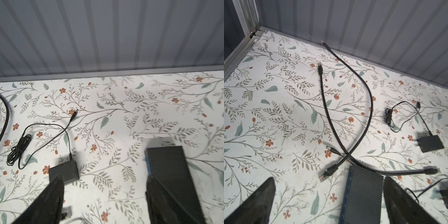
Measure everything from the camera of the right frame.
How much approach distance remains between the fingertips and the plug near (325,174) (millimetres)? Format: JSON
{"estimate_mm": 113}
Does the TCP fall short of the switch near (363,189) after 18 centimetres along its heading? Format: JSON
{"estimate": false}
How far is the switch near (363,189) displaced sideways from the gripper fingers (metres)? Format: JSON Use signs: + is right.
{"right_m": 0.067}
